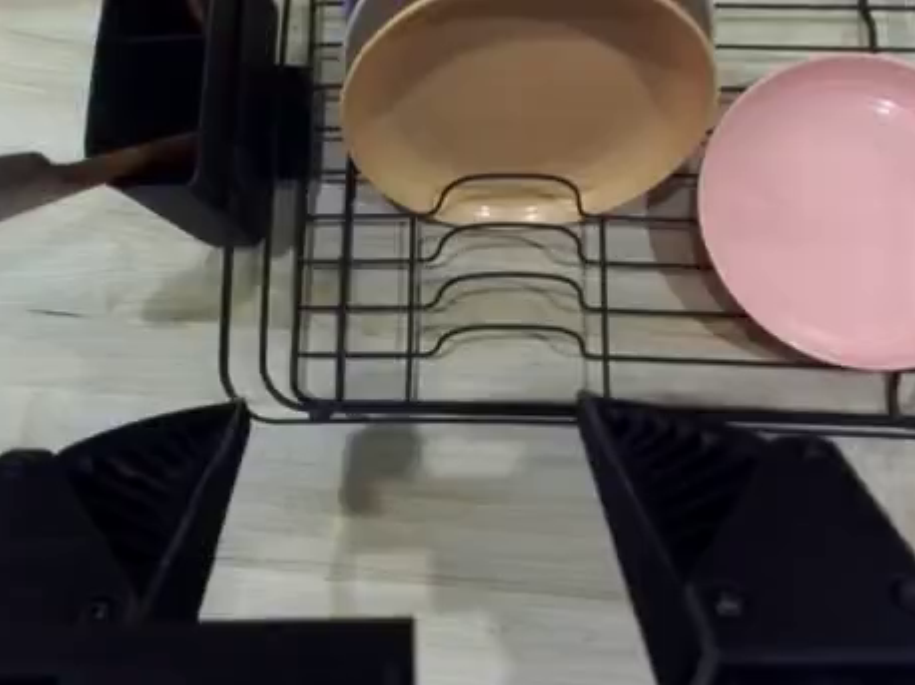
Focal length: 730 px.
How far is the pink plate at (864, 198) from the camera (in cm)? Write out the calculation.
True span ≈ 17.6 cm
Opposite edges: (859, 54), (859, 368)
Apparent span = 368 − 54 = 314 px
Distance from the camera = focal length × true span ÷ apparent span = 730 × 17.6 ÷ 314 = 40.9 cm
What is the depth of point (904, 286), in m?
0.405
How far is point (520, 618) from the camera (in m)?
0.401
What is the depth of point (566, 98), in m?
0.360
